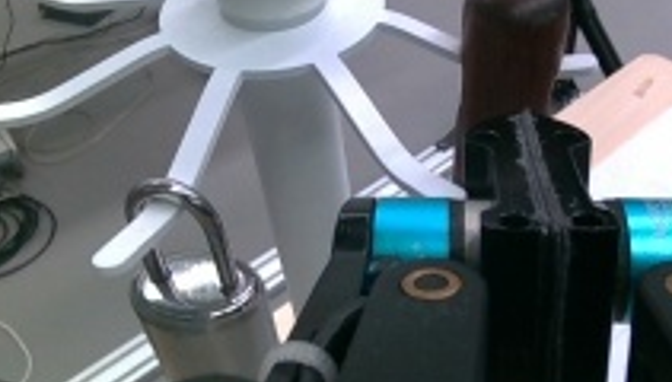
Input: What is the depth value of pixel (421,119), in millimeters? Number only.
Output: 1715
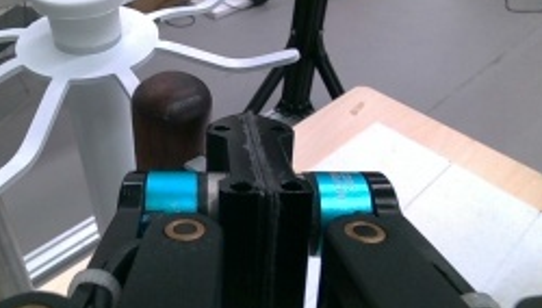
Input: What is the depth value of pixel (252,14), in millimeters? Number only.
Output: 2395
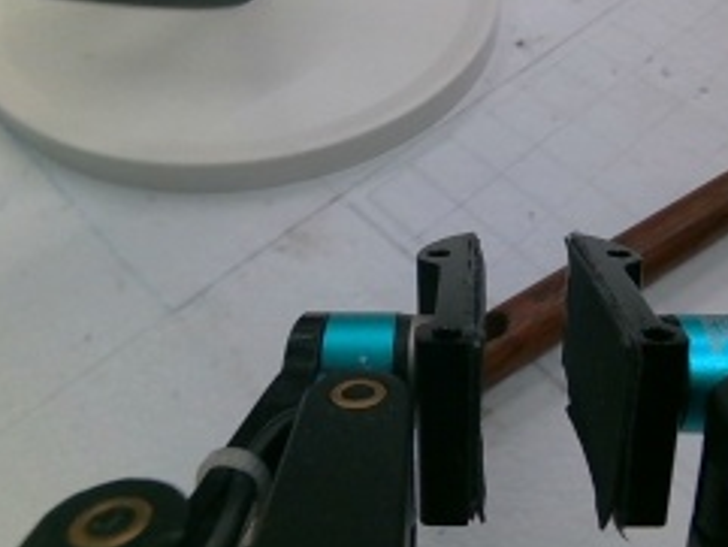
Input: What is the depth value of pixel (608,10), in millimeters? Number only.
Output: 266
